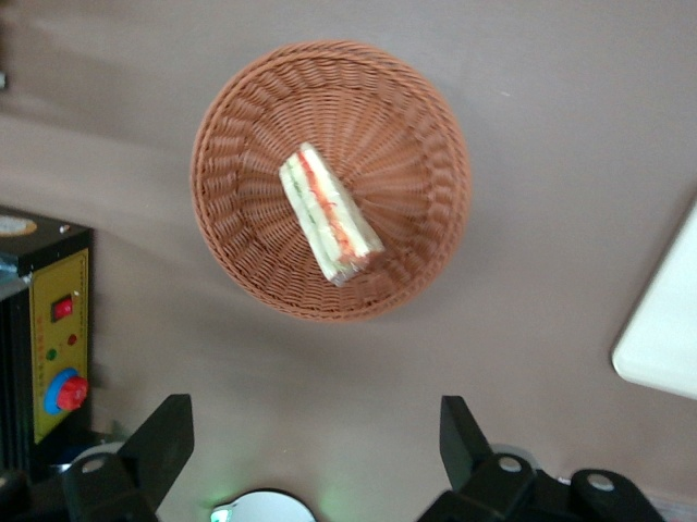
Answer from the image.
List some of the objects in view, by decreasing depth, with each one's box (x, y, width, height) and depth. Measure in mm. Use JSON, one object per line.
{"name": "white plastic board", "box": [613, 204, 84, 195], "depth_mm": 530}
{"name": "brown wicker basket", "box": [192, 41, 278, 280], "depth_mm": 458}
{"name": "black and yellow machine", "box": [0, 207, 91, 274], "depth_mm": 453}
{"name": "wrapped sandwich", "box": [279, 144, 104, 142], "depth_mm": 393}

